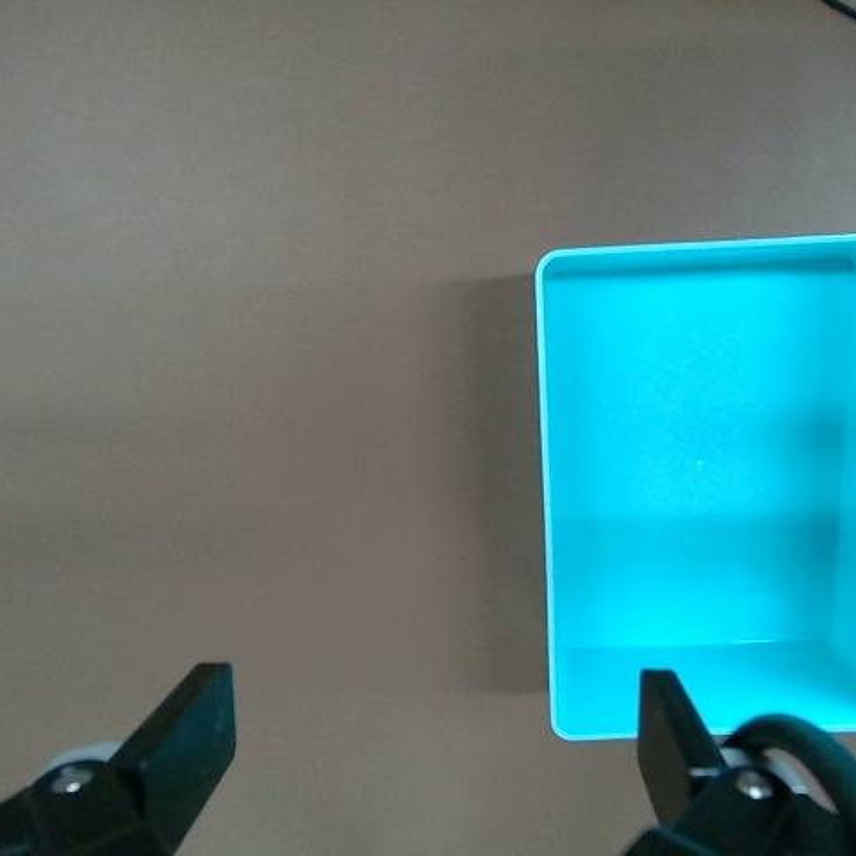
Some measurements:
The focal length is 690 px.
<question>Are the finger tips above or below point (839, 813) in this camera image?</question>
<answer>In the camera image, the finger tips are above point (839, 813).</answer>
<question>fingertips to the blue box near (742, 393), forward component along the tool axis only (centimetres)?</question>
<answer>Approx. 34.9 cm.</answer>
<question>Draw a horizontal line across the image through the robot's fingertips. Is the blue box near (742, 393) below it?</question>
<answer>No.</answer>
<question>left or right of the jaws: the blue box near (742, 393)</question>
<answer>From what I can see, right.</answer>
